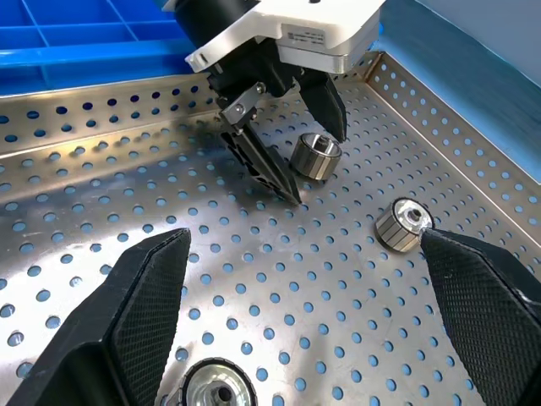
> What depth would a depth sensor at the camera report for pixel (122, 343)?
It's 6 cm away.
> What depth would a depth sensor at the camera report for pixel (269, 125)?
It's 29 cm away.
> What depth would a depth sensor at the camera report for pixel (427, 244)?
It's 10 cm away.
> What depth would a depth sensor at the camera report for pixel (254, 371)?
It's 17 cm away.
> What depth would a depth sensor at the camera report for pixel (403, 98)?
It's 36 cm away.
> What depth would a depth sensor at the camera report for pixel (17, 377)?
It's 14 cm away.
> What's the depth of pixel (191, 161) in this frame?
About 24 cm from the camera.
